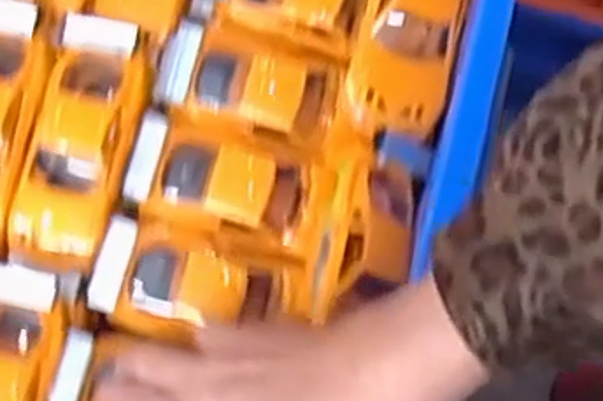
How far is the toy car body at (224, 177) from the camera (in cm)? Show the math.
Endpoints: (144, 164), (321, 208)
Actual size ≈ 9.3 cm
Apparent size = sqrt((321 - 144)^2 + (208 - 164)^2) = 182 px
Focal length ≈ 1020 px
Distance from the camera = focal length * actual size / apparent size = 1020 * 9.3 / 182 = 52.1 cm
